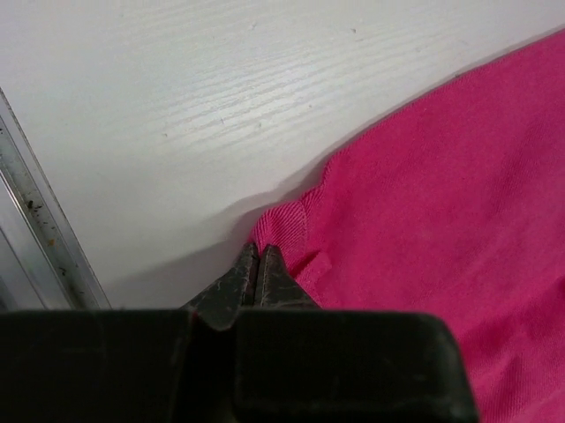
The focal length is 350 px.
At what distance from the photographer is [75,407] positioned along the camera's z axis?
2.9 centimetres

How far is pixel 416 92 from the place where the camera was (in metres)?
0.191

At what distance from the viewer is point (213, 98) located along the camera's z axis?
150mm

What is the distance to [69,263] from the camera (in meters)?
0.145

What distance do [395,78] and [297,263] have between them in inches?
4.38

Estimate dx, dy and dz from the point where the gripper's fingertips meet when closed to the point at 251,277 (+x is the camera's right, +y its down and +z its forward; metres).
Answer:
(-0.002, 0.002, -0.042)

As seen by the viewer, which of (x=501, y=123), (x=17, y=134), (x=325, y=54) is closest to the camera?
(x=17, y=134)

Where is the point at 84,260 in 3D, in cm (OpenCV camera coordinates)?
(-7.9, 1.9, 14.2)

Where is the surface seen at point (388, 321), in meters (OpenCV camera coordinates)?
(0.011, 0.010, 0.034)

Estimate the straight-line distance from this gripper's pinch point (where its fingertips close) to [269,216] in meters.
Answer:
0.018

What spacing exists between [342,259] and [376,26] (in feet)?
0.396

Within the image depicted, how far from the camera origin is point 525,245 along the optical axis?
0.729 ft

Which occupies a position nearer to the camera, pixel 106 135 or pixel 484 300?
pixel 106 135

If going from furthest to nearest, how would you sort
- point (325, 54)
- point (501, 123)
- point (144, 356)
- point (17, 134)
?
point (501, 123)
point (325, 54)
point (17, 134)
point (144, 356)

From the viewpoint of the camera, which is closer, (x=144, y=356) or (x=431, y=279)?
(x=144, y=356)

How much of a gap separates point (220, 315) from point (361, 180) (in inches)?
4.88

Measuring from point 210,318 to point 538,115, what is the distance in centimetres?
24.7

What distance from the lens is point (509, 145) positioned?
0.212 metres

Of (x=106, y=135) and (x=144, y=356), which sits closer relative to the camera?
(x=144, y=356)

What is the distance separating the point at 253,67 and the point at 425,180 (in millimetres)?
111

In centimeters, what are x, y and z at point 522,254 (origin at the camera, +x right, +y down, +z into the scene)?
(16.0, 2.6, 22.2)

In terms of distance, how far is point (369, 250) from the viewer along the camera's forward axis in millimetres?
183

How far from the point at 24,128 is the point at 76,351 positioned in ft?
0.418

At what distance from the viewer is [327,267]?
17.4 cm

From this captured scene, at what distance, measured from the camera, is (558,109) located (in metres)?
0.223

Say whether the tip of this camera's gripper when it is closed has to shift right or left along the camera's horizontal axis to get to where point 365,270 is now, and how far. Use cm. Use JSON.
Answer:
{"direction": "right", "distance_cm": 5.3}

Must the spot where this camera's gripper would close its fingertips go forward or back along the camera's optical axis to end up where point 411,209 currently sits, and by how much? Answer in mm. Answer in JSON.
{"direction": "forward", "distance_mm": 41}
